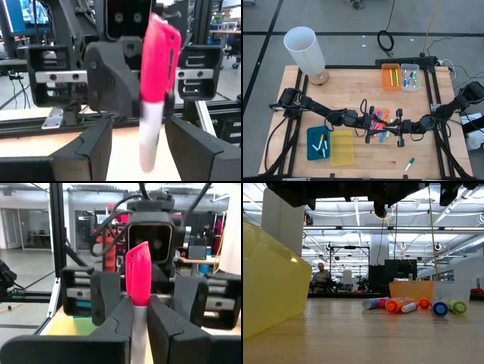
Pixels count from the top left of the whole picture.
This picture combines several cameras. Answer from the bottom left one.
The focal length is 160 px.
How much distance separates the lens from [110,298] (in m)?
0.141

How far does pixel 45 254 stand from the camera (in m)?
5.280

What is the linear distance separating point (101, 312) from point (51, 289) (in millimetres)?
2901

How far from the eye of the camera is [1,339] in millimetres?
1646

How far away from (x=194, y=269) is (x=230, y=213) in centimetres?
210.3

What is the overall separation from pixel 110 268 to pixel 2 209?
4398 millimetres

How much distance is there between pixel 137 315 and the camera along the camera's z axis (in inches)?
3.81

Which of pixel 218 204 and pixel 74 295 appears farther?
pixel 218 204

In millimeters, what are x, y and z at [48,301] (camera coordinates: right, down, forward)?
(-284, 111, 644)

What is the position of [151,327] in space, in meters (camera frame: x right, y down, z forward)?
(0.016, 0.027, 0.081)

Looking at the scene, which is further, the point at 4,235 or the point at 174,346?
the point at 4,235

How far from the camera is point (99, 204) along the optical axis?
4.781 m

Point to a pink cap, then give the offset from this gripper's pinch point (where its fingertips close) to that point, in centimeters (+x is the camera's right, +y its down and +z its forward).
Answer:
[138,273], offset (0.0, -1.9, -1.2)

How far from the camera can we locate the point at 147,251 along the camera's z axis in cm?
9.9

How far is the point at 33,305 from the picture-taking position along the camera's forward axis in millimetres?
2389

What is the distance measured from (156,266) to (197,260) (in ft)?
7.247

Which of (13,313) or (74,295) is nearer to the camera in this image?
(74,295)

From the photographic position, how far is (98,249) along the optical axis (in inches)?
103.78
